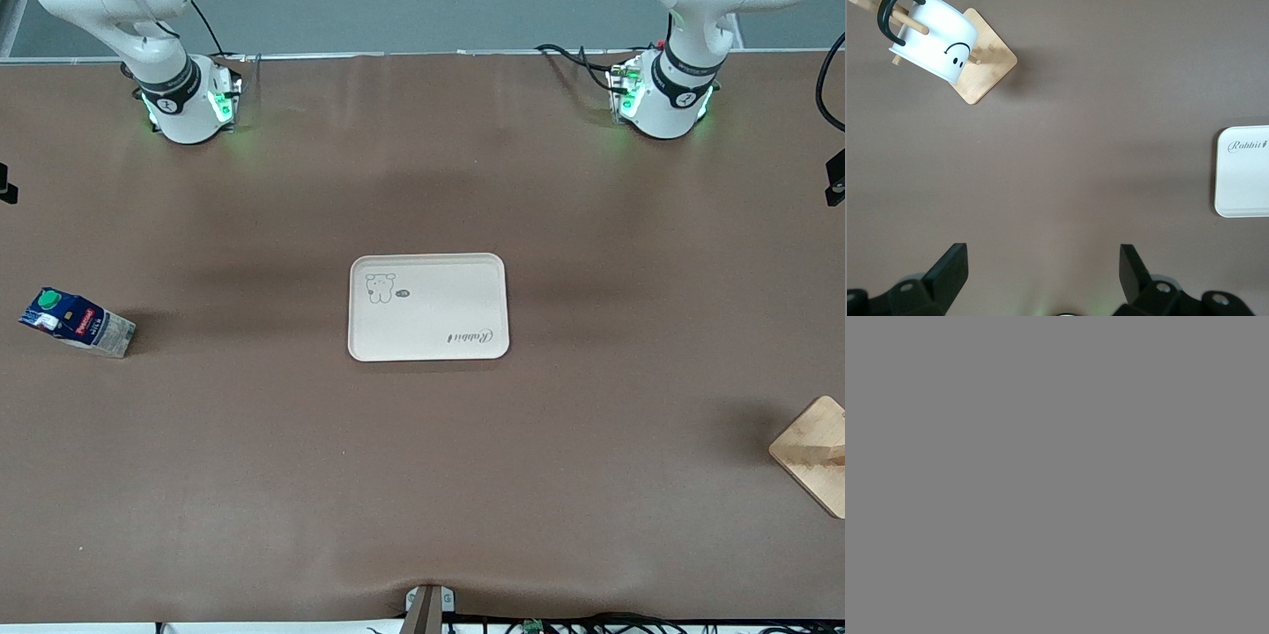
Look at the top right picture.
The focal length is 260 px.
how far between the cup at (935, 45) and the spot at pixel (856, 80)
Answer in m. Best guess: 0.464 m.
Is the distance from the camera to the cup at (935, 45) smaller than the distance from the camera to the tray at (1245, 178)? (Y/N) Y.
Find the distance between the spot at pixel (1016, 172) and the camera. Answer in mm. Around 652 mm.
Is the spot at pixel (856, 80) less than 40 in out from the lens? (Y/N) Y.
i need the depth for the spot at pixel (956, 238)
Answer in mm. About 692 mm.
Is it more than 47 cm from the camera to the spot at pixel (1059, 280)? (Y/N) Y.
